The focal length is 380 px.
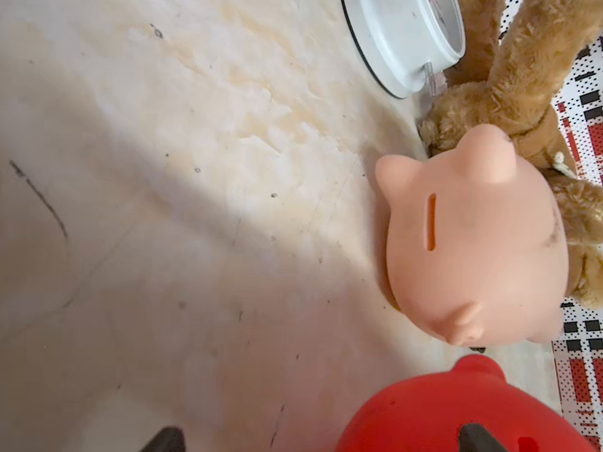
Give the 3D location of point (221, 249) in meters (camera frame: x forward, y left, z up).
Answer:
(0.152, 0.031, -0.009)

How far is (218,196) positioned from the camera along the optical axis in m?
0.157

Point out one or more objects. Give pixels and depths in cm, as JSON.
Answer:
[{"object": "pale pink piggy bank", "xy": [476, 247], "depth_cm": 18.4}]

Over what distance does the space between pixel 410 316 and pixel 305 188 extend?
3.64 inches

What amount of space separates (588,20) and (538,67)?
39 millimetres

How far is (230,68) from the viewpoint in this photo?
0.586ft

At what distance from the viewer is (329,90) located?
242 mm

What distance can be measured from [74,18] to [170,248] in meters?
0.077

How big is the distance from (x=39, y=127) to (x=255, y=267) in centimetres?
8.7

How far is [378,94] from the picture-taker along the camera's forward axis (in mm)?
298

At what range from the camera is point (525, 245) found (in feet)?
0.599

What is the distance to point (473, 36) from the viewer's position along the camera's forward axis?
33.4 cm

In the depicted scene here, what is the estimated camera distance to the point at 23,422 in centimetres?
9.6

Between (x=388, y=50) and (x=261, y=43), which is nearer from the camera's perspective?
(x=261, y=43)

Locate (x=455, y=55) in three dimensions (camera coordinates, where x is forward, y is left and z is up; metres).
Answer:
(0.291, -0.121, 0.124)

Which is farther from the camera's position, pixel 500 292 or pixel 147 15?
pixel 500 292

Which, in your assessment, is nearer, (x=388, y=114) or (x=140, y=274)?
(x=140, y=274)

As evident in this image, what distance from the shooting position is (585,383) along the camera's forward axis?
63.6 cm
